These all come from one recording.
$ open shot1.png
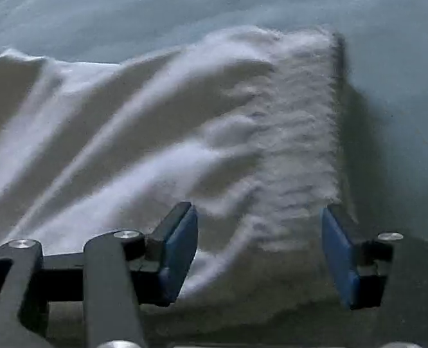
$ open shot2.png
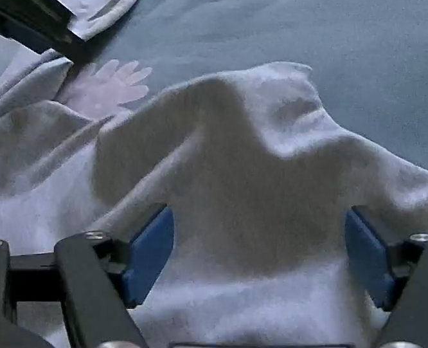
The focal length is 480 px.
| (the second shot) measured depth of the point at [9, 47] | 20.9 inches |
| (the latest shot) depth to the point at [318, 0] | 12.3 inches |
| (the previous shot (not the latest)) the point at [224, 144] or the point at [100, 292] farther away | the point at [224, 144] |
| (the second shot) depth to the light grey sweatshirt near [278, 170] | 7.6 inches |
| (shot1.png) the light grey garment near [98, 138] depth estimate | 11.4 inches |
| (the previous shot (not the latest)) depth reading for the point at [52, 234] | 10.2 inches |
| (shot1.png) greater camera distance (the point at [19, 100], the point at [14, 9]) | the point at [14, 9] |
